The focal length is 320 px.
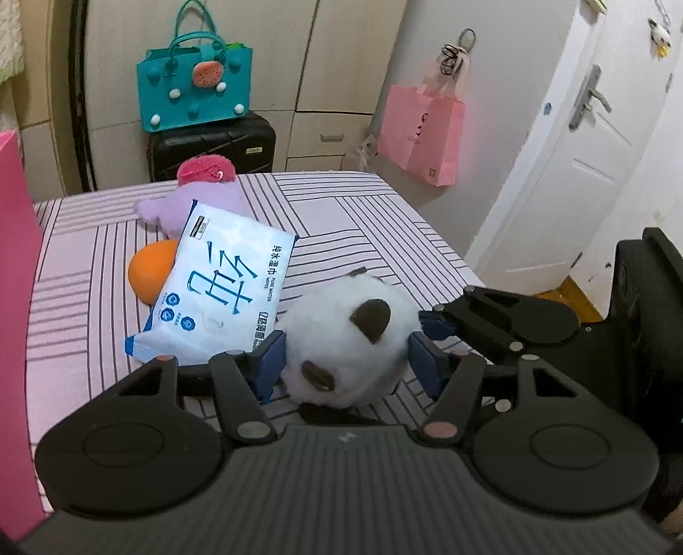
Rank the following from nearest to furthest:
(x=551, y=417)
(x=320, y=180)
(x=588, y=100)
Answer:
(x=551, y=417), (x=320, y=180), (x=588, y=100)

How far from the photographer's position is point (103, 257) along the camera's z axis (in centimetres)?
20.8

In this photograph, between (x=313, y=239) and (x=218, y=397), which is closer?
(x=218, y=397)

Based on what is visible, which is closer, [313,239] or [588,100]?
[313,239]

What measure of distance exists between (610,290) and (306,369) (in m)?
1.713

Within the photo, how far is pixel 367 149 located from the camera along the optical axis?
1.183m

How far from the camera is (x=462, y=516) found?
3.4 cm

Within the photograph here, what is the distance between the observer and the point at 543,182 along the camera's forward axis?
797 millimetres

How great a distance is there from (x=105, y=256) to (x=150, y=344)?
12.8 centimetres

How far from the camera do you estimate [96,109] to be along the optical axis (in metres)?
0.621

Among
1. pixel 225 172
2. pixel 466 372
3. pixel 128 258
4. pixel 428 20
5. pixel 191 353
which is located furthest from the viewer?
pixel 428 20

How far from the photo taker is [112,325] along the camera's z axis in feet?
0.559

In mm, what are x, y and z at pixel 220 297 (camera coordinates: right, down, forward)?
(-71, 19, 172)

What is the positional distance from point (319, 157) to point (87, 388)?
1184mm

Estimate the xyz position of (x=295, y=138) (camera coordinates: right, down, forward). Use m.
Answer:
(-0.180, -0.457, 1.092)

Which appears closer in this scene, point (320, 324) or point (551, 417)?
point (551, 417)

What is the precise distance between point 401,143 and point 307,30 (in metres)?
0.490

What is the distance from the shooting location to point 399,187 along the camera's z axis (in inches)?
43.80

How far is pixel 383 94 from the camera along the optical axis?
1.103 meters

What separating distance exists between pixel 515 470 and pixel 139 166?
3.606 feet

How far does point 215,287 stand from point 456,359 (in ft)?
0.440

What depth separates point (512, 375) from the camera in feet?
0.291

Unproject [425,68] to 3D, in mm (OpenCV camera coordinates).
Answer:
(274, -660, 911)
